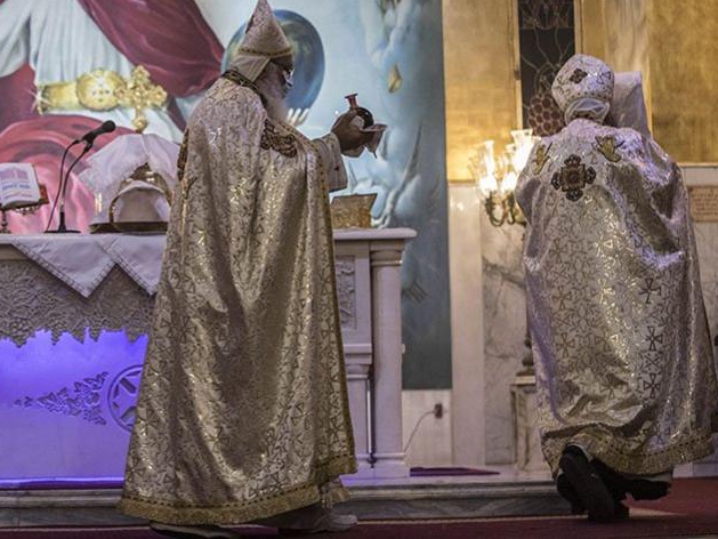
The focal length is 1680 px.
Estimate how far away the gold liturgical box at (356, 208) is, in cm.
863.3
